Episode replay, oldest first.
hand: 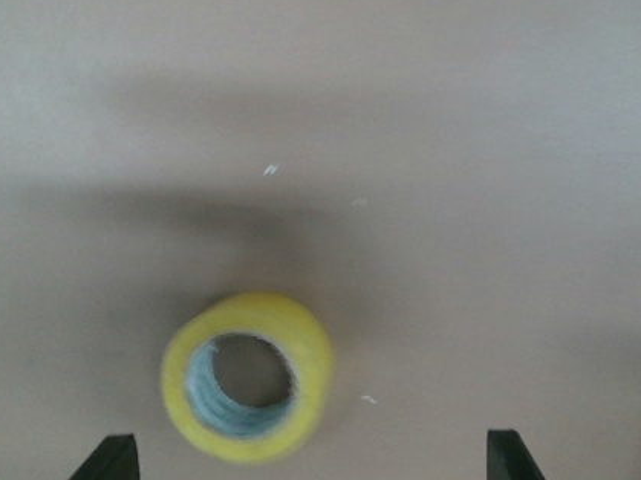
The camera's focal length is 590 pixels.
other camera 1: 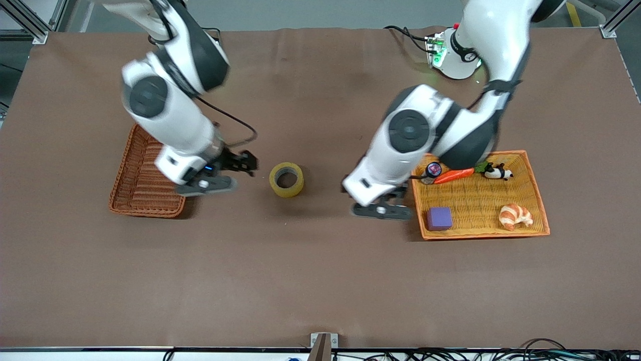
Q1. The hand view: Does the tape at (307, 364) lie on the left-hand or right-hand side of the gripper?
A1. left

